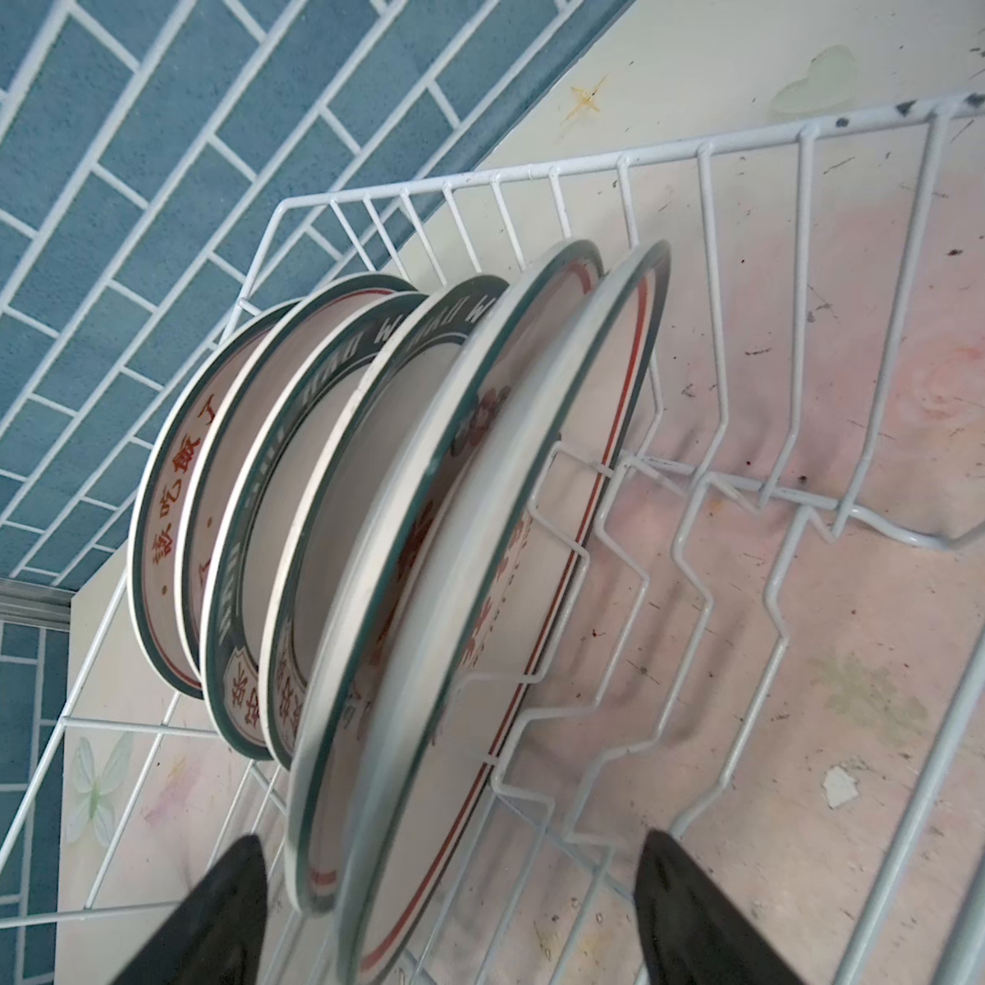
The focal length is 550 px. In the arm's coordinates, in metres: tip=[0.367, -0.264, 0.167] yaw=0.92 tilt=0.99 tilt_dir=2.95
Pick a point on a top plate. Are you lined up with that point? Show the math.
Top plate: at (448, 627)
Going straight down, the gripper lands at: (664, 811)
Offset right in the image: about 0.012 m (measured parallel to the ground, though from here the point appears left of the landing spot)
Offset up in the image: about 0.033 m
Image right, in the arm's axes = (cos(yaw), sin(yaw)) = (cos(0.92), sin(0.92)) = (0.606, 0.796)
Image up, in the arm's axes = (-sin(yaw), cos(yaw)) = (-0.796, 0.606)
Move = offset right * image right + offset up * image up = 0.012 * (0.606, 0.796) + 0.033 * (-0.796, 0.606) = (-0.019, 0.030) m
Goal = tip + move = (0.367, -0.264) + (-0.019, 0.030) = (0.348, -0.234) m
Length of the move = sqrt((-0.019)^2 + 0.030^2) = 0.036 m
Lined up (within 0.02 m)? 0.036 >= 0.02, so no
